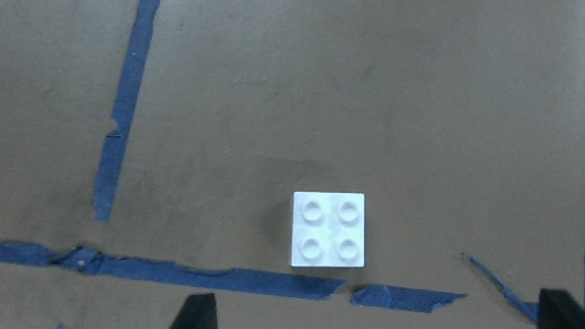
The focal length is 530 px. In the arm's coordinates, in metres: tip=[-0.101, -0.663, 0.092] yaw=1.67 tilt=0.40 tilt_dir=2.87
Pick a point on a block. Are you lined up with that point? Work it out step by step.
Block: pixel (329, 219)
Spot straight below the gripper: (334, 288)
Gap right in the image ≈ -0.004 m
Gap up in the image ≈ 0.030 m
Image right, in the arm's axes = (cos(yaw), sin(yaw)) = (cos(1.67), sin(1.67)) = (-0.099, 0.995)
Image up, in the arm's axes = (-sin(yaw), cos(yaw)) = (-0.995, -0.099)
Move = gap right × image right + gap up × image up = -0.004 × (-0.099, 0.995) + 0.030 × (-0.995, -0.099) = (-0.029, -0.007) m
Target = tip + move = (-0.101, -0.663) + (-0.029, -0.007) = (-0.130, -0.670) m
Distance to move = √((-0.029)² + (-0.007)²) = 0.030 m
Lined up (within 0.02 m)? 0.030 ≥ 0.02, so no
